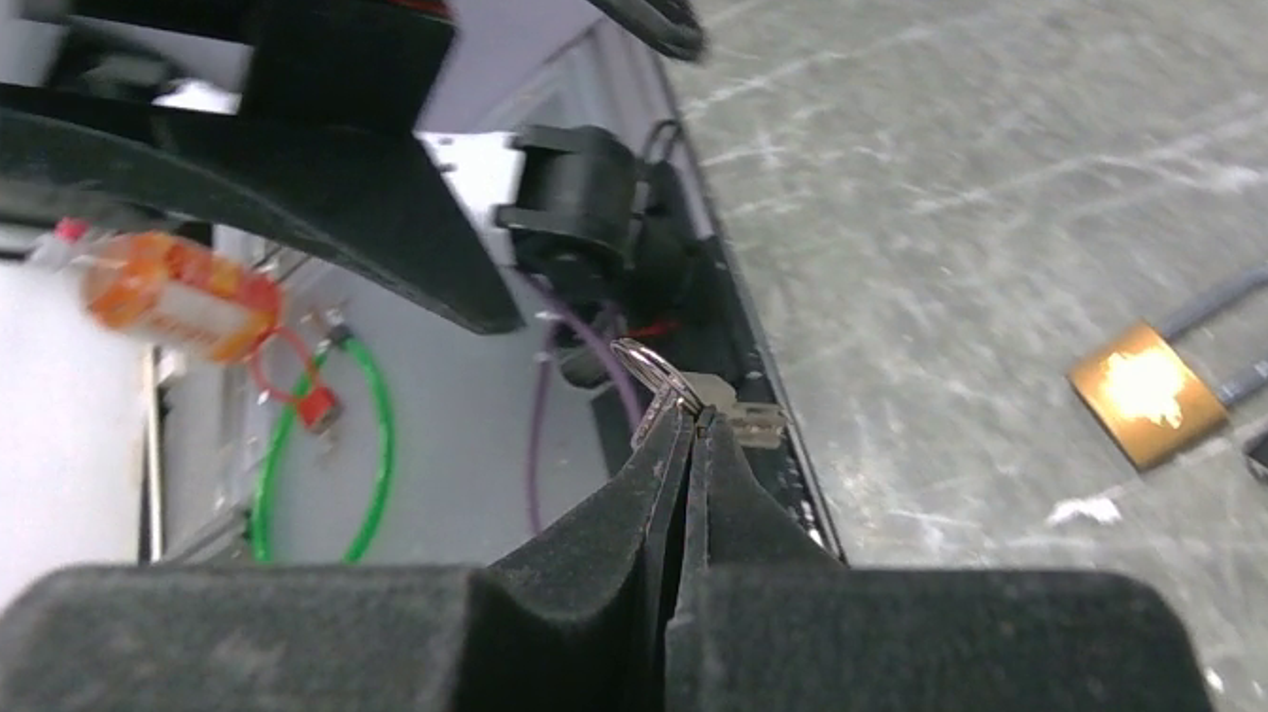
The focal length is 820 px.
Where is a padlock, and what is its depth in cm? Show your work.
Position in the image: (1161, 410)
Edge pixels: (1183, 306), (1244, 399)
Span in the image = √((1244 − 1183)² + (399 − 306)²) = 111 px
Actual span ≈ 5.1 cm
Distance from the camera = focal length × actual span ÷ span in the image = 820 × 5.1 ÷ 111 = 37.7 cm
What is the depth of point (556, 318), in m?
0.614
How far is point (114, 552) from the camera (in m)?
2.380
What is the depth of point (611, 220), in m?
0.455
